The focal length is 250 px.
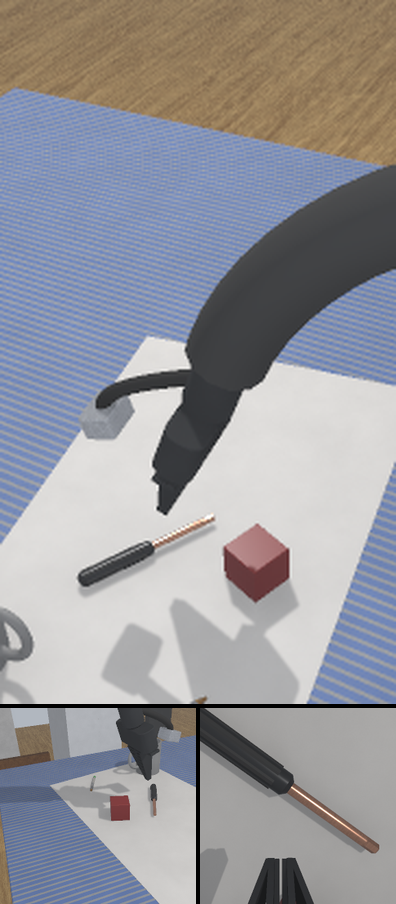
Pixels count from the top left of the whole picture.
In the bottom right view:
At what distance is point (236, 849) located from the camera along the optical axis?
16.2 centimetres

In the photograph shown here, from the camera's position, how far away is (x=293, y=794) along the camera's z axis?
0.143m

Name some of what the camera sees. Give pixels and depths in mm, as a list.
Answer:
- screwdriver [255, 762]: 134 mm

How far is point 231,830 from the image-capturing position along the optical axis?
0.158 metres

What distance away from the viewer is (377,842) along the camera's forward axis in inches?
6.45

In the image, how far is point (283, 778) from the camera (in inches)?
5.39
